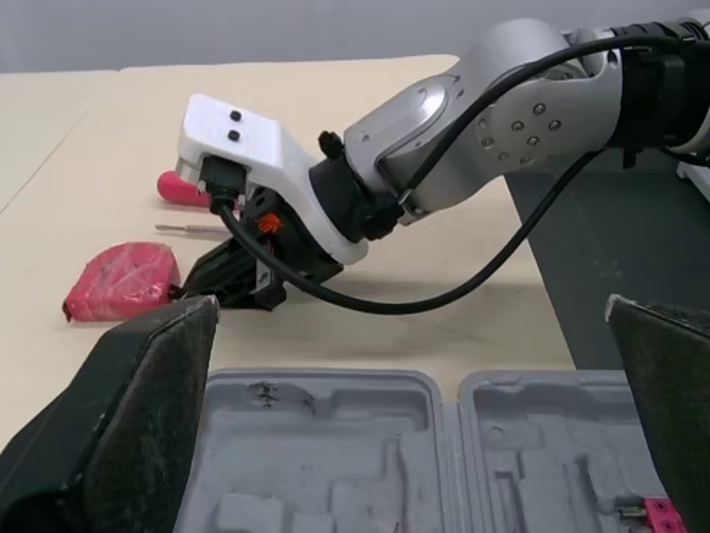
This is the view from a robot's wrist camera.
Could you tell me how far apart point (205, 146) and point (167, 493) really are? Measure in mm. 198 mm
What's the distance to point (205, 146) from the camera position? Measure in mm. 251 mm
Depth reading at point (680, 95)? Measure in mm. 244 mm
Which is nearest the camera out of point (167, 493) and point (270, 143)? Point (167, 493)
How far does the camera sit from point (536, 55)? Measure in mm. 235 mm
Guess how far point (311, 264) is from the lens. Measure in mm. 302 mm
